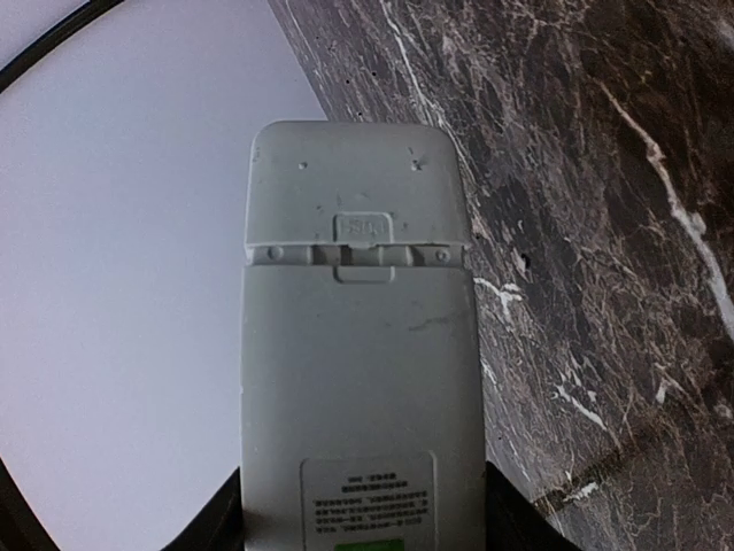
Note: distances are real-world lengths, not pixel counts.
Measure the straight-line distance from the spot at (461, 327) to the spot at (597, 515).
7.3 inches or so.

Please compute the straight-line distance between the spot at (494, 141) and the spot at (479, 433).
~4.0 inches

please estimate depth for the spot at (635, 504)
The camera is 4.8 inches from the spot at (635, 504).

hey which is further back, the spot at (487, 163) or the spot at (553, 210)
The spot at (487, 163) is farther.

When you look at this picture and think about how far things are from the camera, which would you say is nearer, the spot at (494, 141) or the spot at (461, 327)?
The spot at (461, 327), I think.

How far is it from the spot at (635, 504) over to the spot at (553, 210)?
Around 5.2 inches, point to point.

